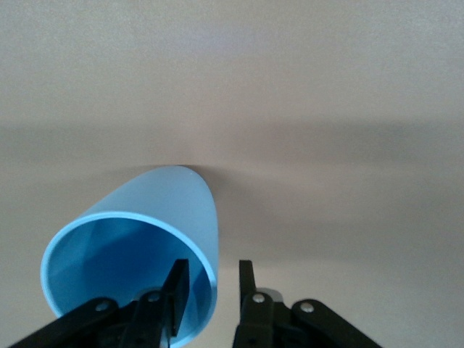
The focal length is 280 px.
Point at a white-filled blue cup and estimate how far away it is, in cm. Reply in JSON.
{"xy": [118, 251], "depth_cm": 17.8}
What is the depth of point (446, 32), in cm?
17.7
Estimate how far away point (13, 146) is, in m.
0.216
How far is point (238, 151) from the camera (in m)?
0.209
